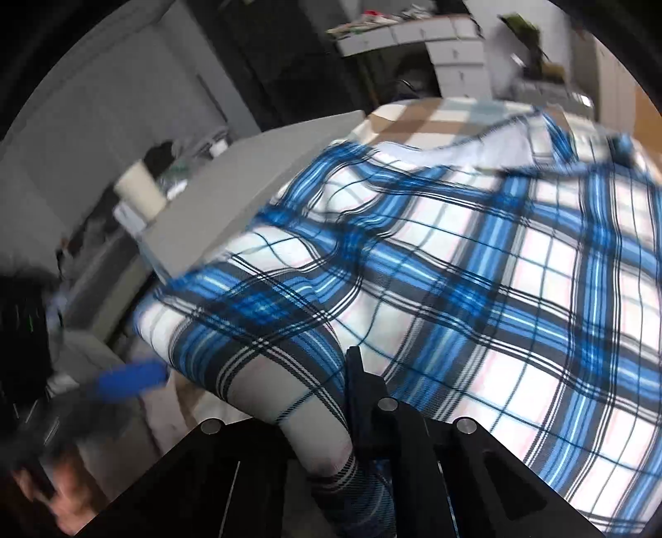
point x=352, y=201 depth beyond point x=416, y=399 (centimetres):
7.7
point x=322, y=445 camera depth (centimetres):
6.3
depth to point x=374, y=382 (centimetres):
9.1
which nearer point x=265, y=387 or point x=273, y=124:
point x=265, y=387
